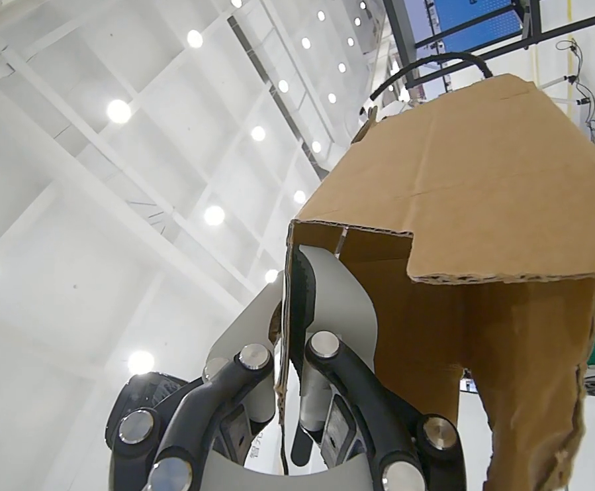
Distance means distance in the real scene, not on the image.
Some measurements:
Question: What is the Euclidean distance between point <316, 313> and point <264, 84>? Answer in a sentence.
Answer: The distance separating point <316, 313> and point <264, 84> is roughly 5.38 m.

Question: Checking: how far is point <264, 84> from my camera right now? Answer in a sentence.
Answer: Point <264, 84> lies at roughly 4.90 m from the camera.

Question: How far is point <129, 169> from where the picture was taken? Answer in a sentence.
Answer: The distance between the camera and point <129, 169> comes out to 3.50 m.

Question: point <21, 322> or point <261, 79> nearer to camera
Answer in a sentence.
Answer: Of the two, point <21, 322> and point <261, 79>, the one nearest the camera is point <21, 322>.

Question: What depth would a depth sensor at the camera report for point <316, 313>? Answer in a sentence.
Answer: From the lens, point <316, 313> is about 0.10 m away.

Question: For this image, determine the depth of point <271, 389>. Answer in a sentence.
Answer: The camera depth at point <271, 389> is 0.08 m.

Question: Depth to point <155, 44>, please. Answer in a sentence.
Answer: The camera depth at point <155, 44> is 3.88 m.

